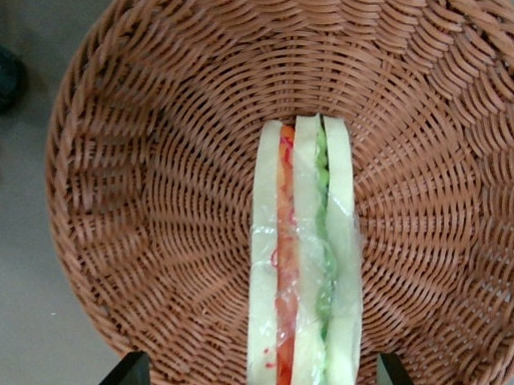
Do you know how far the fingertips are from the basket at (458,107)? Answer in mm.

163 mm.

